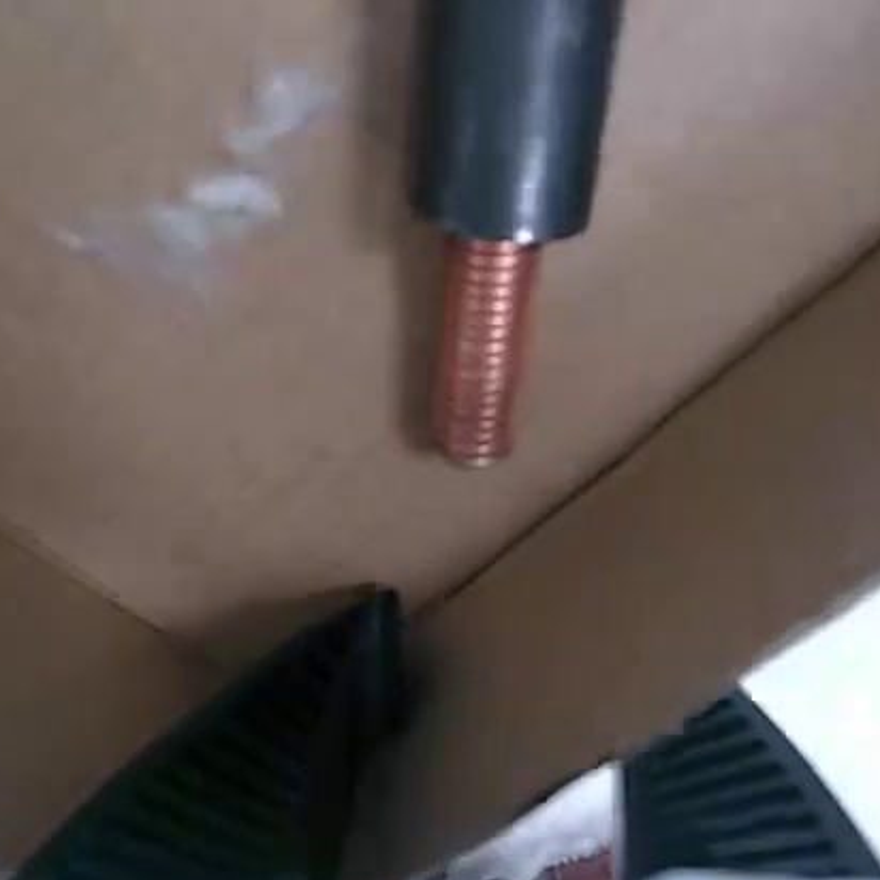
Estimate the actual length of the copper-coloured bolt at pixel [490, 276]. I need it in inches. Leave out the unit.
1.0

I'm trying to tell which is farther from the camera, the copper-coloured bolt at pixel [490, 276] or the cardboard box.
cardboard box

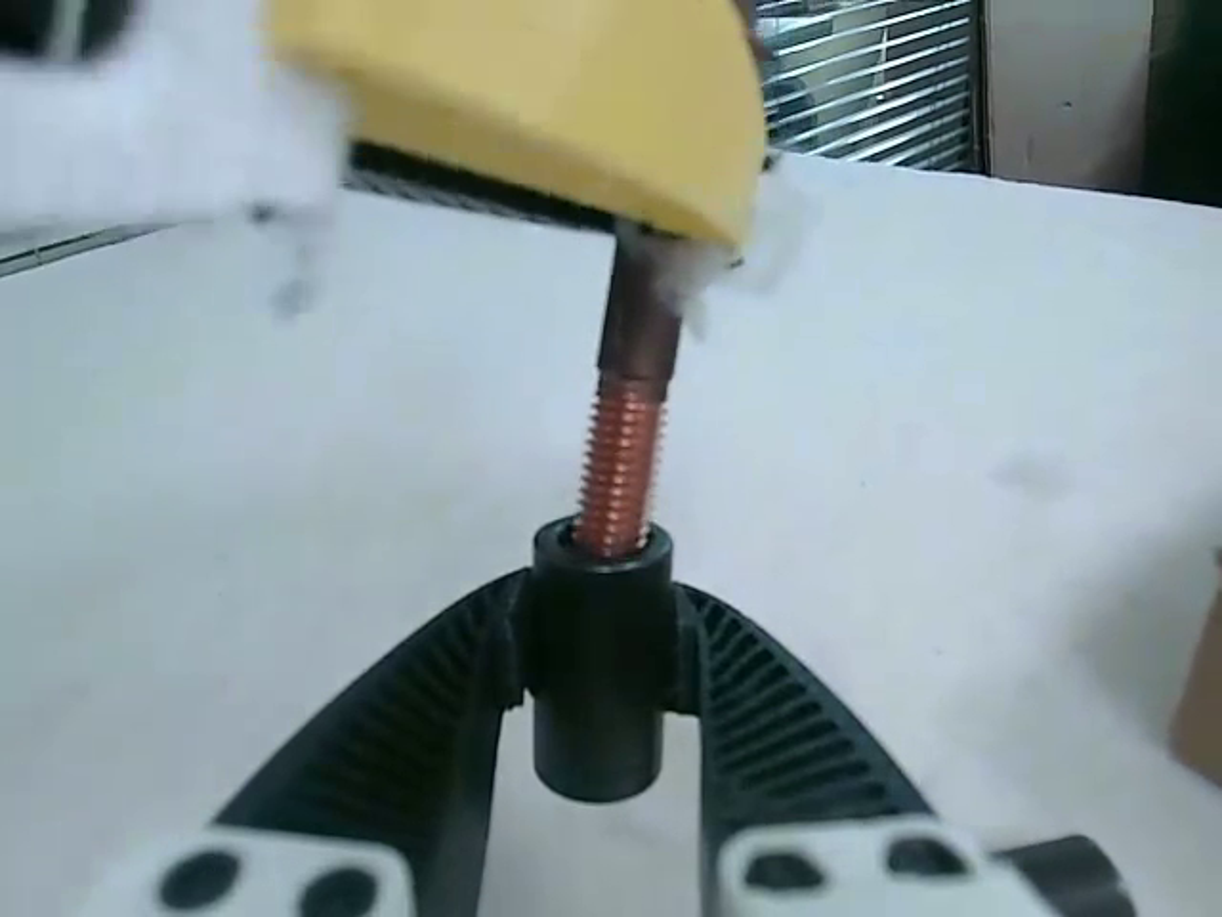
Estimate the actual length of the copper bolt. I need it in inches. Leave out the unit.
1.5

